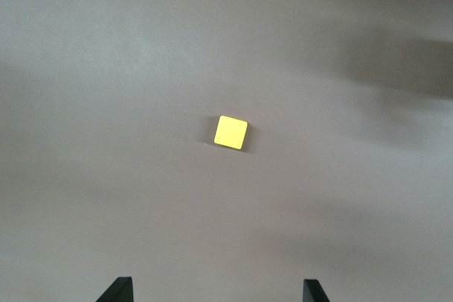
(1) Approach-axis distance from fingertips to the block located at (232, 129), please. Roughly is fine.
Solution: 14 inches ahead.
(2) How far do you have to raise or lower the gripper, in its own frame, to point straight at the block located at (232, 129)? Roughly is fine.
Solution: You'd move 4 inches up.
